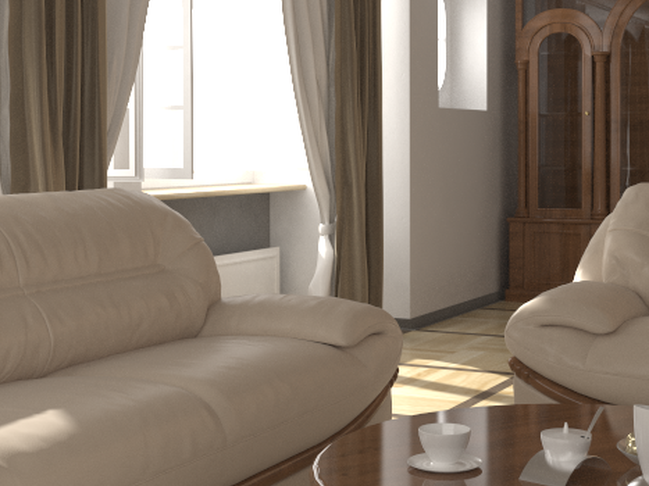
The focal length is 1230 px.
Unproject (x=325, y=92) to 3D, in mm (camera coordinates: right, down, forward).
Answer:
(8, -771, 6265)

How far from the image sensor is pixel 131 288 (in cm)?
352

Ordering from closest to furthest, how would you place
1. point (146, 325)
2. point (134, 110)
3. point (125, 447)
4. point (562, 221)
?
point (125, 447), point (146, 325), point (134, 110), point (562, 221)

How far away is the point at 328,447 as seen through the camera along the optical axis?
264 cm

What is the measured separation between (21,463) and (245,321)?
1.42 m

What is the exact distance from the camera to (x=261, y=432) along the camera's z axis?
10.1 ft

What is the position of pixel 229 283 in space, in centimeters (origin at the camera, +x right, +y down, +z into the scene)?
(-51, 22, 669)

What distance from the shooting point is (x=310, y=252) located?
714 centimetres

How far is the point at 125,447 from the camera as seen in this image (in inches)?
103

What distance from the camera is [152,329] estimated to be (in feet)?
11.7

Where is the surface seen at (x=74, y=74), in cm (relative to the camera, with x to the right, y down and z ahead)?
(-90, -61, 443)

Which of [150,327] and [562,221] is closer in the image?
[150,327]

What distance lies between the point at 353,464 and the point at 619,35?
5.70m

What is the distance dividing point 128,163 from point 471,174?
2836 mm

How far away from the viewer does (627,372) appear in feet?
12.2

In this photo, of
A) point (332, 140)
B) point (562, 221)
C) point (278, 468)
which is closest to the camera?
point (278, 468)

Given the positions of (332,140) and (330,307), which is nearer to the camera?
(330,307)

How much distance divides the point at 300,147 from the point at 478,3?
165 cm

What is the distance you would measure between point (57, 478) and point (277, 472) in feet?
2.90

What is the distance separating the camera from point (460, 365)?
5761 millimetres

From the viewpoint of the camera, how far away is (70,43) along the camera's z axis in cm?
443

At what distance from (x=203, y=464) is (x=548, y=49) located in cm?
558

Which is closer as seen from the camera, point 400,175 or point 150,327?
point 150,327
